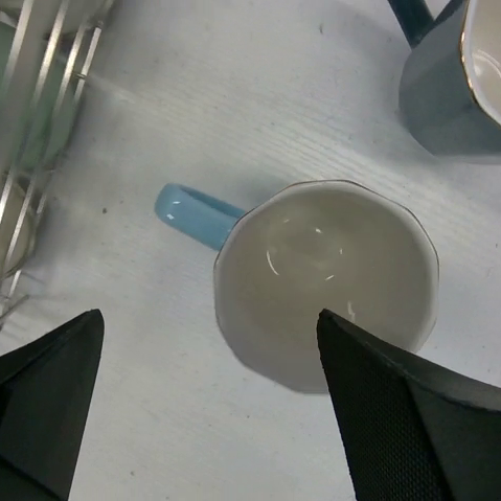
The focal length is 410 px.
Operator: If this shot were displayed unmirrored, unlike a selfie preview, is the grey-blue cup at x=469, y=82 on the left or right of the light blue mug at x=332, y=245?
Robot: right
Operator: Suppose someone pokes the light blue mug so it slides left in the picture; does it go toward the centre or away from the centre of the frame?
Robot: toward the centre
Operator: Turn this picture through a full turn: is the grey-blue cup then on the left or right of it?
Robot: right
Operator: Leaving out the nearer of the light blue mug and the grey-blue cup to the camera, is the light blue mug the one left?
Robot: yes
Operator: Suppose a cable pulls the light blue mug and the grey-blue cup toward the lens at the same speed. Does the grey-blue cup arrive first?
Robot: yes
